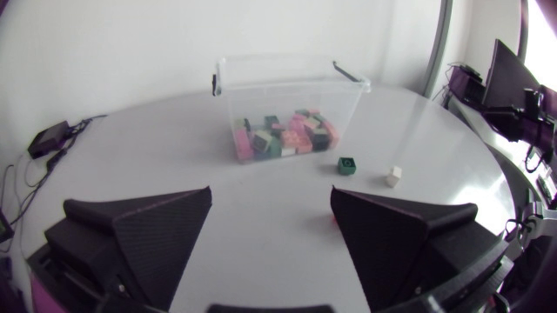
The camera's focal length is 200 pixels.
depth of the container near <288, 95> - 30.4 centimetres
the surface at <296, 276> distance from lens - 23.3 centimetres
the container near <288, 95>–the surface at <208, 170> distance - 21.7 centimetres
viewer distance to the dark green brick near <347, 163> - 38.9 centimetres
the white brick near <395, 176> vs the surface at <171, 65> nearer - The white brick near <395, 176>
